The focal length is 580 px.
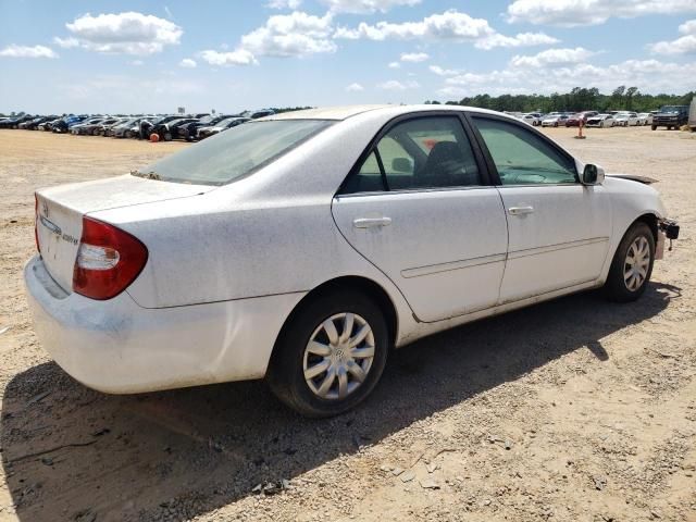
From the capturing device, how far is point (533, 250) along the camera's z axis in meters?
3.82

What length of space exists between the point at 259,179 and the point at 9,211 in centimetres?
840

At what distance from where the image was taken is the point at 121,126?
151ft

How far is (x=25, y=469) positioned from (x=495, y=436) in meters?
2.25

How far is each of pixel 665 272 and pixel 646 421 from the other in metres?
3.24

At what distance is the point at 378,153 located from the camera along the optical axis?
10.5 ft

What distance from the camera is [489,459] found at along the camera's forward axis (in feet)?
9.08

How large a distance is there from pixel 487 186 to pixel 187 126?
36.3 metres

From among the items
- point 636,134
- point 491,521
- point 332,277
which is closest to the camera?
point 491,521

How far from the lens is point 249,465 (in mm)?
2723

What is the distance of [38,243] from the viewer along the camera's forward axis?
10.6 feet

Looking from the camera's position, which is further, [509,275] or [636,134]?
[636,134]

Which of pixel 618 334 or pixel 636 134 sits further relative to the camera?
pixel 636 134

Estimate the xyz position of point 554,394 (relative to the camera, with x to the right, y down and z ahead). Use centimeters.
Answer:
(119, 77, 338)

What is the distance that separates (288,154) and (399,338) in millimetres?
1195

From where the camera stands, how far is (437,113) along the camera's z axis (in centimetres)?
362

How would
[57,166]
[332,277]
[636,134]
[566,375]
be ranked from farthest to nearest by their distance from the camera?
[636,134] → [57,166] → [566,375] → [332,277]

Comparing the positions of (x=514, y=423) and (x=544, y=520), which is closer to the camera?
(x=544, y=520)

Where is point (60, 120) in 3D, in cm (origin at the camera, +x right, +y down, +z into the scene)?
(-2841, -1391, 5769)

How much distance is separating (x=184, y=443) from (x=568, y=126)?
60.1 metres

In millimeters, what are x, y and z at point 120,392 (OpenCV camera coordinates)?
(-983, 565, 2520)

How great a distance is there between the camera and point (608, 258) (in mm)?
4480

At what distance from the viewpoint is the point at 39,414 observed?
316cm
